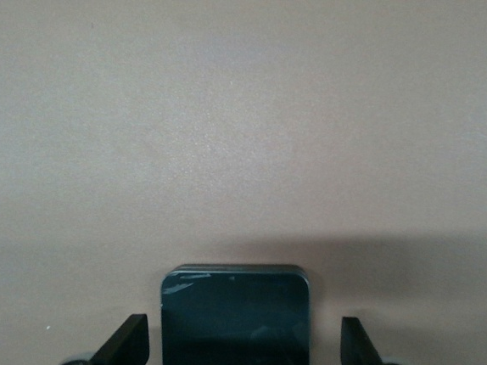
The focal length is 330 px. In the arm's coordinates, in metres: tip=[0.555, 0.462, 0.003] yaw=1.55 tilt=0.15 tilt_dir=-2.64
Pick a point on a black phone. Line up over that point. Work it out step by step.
Black phone: pixel (235, 340)
Going straight down, the gripper lands at: (247, 324)
Error right in the image ≈ -0.005 m
Error up in the image ≈ -0.005 m
Image right, in the arm's axes = (cos(yaw), sin(yaw)) = (cos(1.55), sin(1.55)) = (0.021, 1.000)
Image up, in the arm's axes = (-sin(yaw), cos(yaw)) = (-1.000, 0.021)
Move = error right * image right + error up * image up = -0.005 * (0.021, 1.000) + (-0.005) * (-1.000, 0.021) = (0.005, -0.005) m
Target = tip + move = (0.555, 0.462) + (0.005, -0.005) = (0.560, 0.457) m
Distance to move = sqrt(0.005^2 + (-0.005)^2) = 0.007 m
Lined up already (within 0.02 m)? 0.007 < 0.02, so yes
